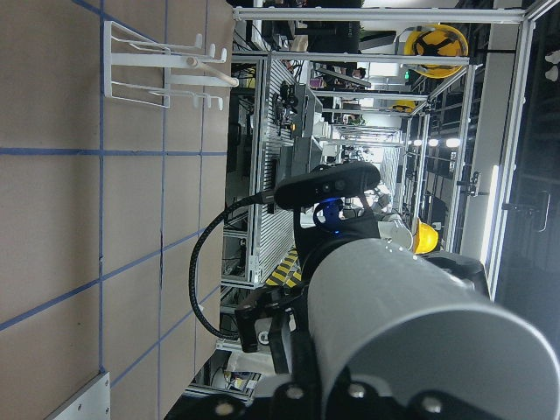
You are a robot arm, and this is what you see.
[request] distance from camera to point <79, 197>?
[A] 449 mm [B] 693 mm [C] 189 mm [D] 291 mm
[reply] B
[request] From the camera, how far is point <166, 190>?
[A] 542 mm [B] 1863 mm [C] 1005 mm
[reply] C
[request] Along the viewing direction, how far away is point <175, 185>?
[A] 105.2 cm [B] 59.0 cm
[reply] A
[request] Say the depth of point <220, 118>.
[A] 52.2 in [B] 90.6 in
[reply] A
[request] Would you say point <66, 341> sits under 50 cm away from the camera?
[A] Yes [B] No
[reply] B
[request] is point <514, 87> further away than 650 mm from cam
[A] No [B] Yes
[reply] B
